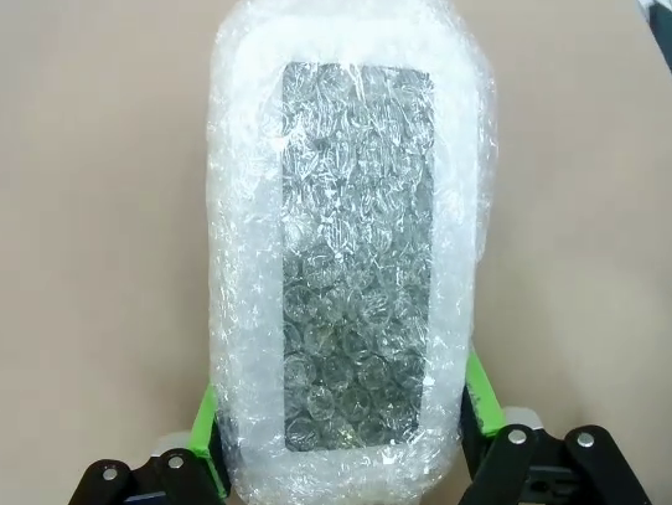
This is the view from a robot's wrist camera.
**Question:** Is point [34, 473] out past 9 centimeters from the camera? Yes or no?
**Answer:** Yes

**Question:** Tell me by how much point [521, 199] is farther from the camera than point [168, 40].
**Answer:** 2.8 centimeters

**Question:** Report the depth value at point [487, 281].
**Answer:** 19.4 centimeters

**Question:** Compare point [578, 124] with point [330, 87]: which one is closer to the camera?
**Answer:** Point [330, 87]

